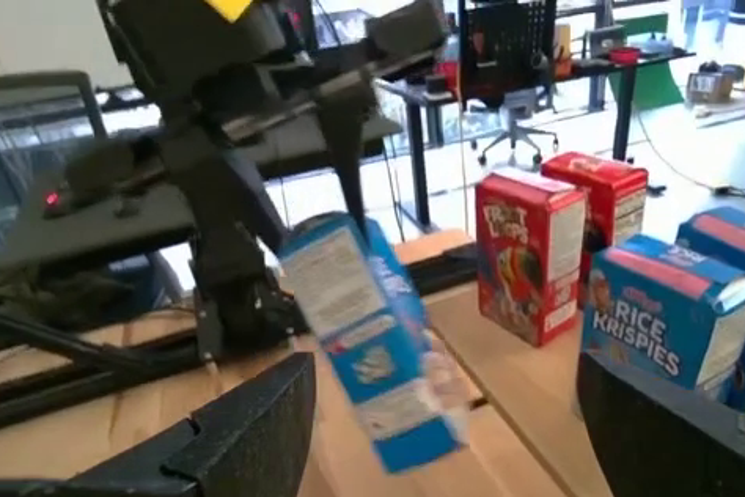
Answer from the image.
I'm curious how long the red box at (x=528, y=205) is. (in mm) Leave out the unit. 131
